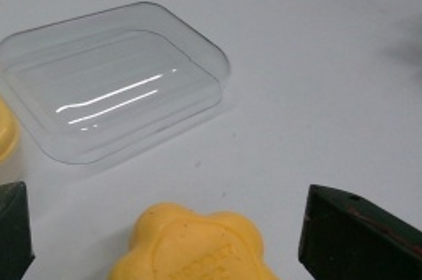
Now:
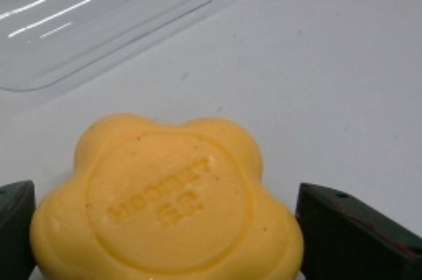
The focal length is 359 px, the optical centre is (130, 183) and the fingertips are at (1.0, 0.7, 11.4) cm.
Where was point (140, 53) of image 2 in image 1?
[167, 145]
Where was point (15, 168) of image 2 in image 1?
[70, 230]
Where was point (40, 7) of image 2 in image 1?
[96, 104]
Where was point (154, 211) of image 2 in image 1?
[198, 278]
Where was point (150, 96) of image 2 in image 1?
[174, 180]
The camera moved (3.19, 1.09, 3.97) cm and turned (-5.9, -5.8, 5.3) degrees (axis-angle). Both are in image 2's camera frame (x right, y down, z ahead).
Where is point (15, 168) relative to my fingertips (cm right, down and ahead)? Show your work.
Same point in image 1: (70, 230)
Lens distortion: small
With the camera's turn undone = (70, 230) rotated by (5.9, 5.8, -5.3) degrees = (110, 196)
Shift in x = 110 - 15 = 95 px
Pixels from centre = 110 - 130 = -20 px
Depth = (focal length · move right - pixels from centre · move ahead) / shift = (359 · 3.19 - (-20) · 3.97) / 95 = (1145.21 - (-79.4)) / 95 = 1224.61 / 95 = 12.9 cm
Right of the camera = (x - centre x) · depth / focal length = (15 - 130) · 12.9 / 359 = -4.1 cm
Down from the camera = (y - centre y) · depth / focal length = (168 - 183) · 12.9 / 359 = -0.5 cm
Offset = (right, down, depth) - fingertips = (-4.1, -0.5, 12.9) - (1.0, 0.7, 11.4) = (-5.1, -1.2, 1.5) cm
Between the fingers? no
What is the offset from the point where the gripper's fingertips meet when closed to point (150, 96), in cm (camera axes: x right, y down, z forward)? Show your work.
Same point in image 1: (174, 180)
Lens distortion: small
With the camera's turn undone = (174, 180) rotated by (5.9, 5.8, -5.3) degrees = (210, 137)
Shift in x = 210 - 150 = 60 px
Pixels from centre = 210 - 130 = 80 px
Depth = (focal length · move right - pixels from centre · move ahead) / shift = (359 · 3.19 - 80 · 3.97) / 60 = (1145.21 - 317.6) / 60 = 827.61 / 60 = 13.8 cm
Right of the camera = (x - centre x) · depth / focal length = (150 - 130) · 13.8 / 359 = 0.8 cm
Down from the camera = (y - centre y) · depth / focal length = (96 - 183) · 13.8 / 359 = -3.3 cm
Offset = (right, down, depth) - fingertips = (0.8, -3.3, 13.8) - (1.0, 0.7, 11.4) = (-0.2, -4.0, 2.4) cm
Between the fingers? no
